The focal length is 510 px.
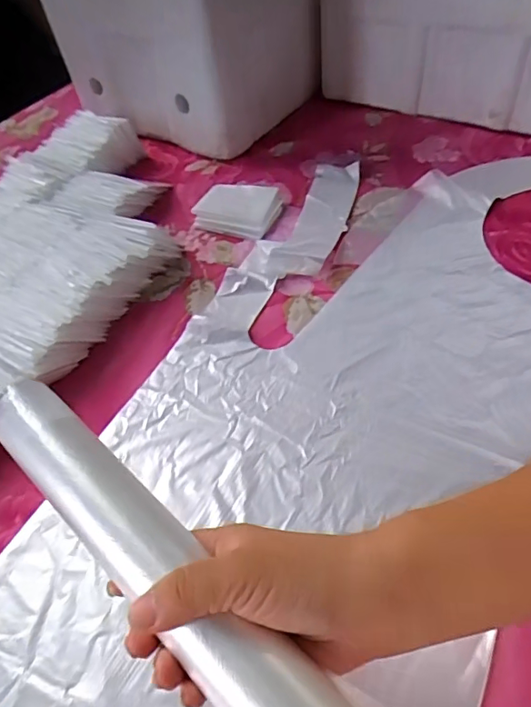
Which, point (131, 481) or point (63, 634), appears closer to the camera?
point (131, 481)

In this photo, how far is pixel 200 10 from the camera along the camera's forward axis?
535 millimetres

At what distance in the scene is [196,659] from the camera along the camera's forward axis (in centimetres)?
21.3

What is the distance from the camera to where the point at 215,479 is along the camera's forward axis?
374 millimetres

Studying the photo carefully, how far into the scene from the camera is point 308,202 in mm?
569

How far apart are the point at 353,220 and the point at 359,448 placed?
0.28 metres

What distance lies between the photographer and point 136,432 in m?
0.41

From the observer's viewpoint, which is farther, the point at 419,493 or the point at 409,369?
the point at 409,369

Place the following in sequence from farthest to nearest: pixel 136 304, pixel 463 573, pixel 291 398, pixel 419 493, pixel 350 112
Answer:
1. pixel 350 112
2. pixel 136 304
3. pixel 291 398
4. pixel 419 493
5. pixel 463 573

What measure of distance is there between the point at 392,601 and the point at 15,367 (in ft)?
1.10

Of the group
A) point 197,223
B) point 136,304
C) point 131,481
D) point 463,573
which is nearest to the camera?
point 463,573

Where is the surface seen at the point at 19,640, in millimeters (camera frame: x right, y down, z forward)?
(-152, 177, 314)

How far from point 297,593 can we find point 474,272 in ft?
1.25

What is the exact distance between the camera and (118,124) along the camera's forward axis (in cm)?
62.7

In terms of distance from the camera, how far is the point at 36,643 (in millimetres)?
312

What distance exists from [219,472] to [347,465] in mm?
95

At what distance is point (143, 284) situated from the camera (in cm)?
51.2

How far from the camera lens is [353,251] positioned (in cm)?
52.0

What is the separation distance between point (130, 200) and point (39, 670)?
1.471 feet

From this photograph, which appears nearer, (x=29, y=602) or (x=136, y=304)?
(x=29, y=602)

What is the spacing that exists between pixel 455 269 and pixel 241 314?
21.2 centimetres

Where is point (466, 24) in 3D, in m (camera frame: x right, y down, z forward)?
(0.224, -0.367, 0.565)

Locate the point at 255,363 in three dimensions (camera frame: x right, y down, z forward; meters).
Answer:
(-0.008, 0.009, 0.441)
